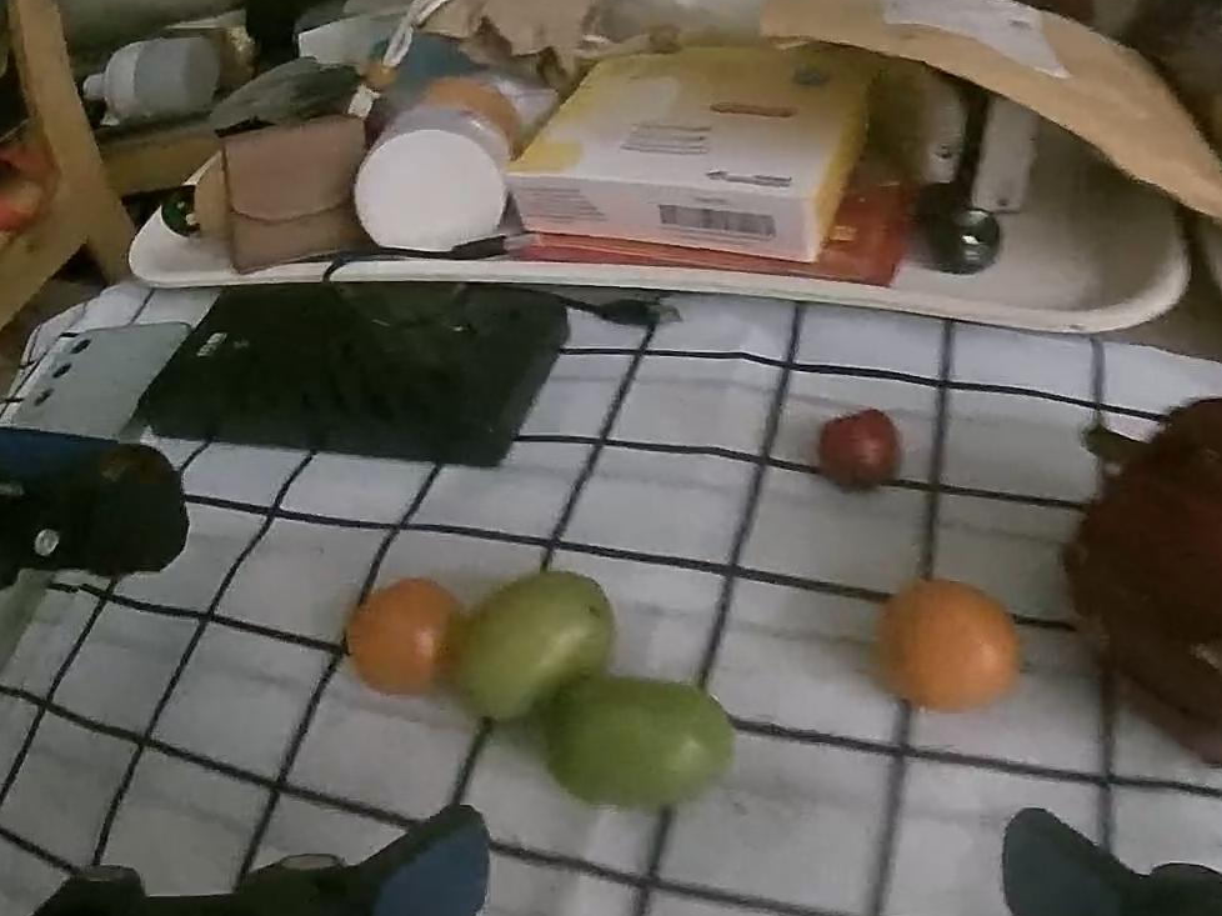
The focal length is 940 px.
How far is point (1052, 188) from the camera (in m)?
0.312
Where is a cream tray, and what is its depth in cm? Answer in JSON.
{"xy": [1073, 294], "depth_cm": 28.0}
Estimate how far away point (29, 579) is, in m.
0.235
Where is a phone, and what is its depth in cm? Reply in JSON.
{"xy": [99, 375], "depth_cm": 28.8}
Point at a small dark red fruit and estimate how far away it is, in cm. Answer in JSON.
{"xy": [861, 448], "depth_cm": 23.5}
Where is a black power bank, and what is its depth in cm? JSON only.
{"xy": [361, 375], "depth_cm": 27.0}
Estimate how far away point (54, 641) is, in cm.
22.6
